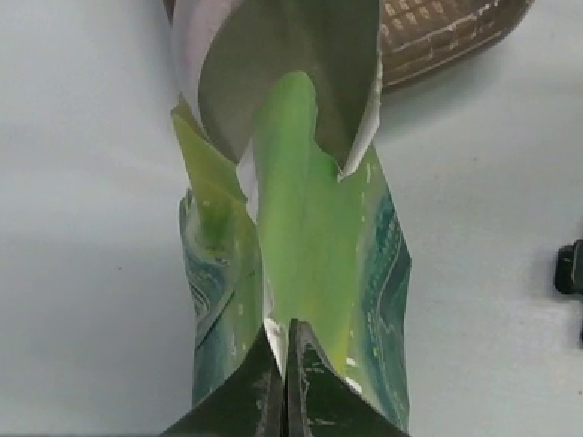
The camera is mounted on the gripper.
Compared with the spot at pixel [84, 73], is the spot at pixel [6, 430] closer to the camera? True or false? true
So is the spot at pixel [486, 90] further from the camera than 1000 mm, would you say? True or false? false
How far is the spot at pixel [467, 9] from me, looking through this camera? around 405 mm
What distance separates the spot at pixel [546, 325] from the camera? around 396 mm
